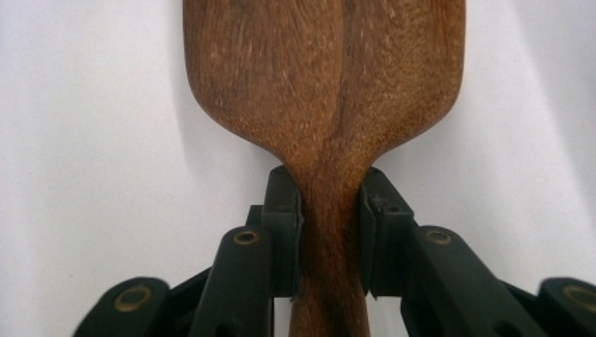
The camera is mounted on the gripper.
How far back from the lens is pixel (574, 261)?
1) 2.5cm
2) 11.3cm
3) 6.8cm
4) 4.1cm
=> 2
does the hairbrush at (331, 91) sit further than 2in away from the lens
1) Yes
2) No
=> 1
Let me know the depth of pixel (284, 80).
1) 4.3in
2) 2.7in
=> 2
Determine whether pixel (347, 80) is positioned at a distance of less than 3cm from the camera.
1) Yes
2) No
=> 2
